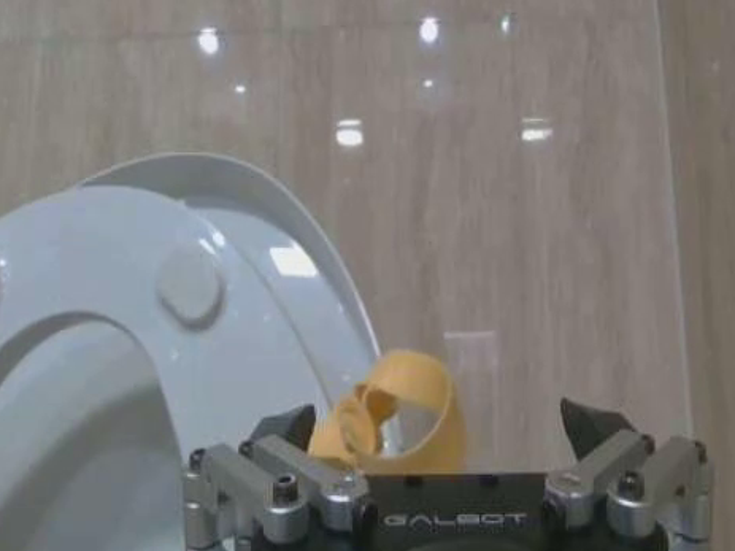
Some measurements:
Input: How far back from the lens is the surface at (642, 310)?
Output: 57.4 cm
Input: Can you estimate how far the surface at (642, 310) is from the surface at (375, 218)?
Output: 33.0 cm
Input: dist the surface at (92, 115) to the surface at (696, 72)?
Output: 78.1 cm
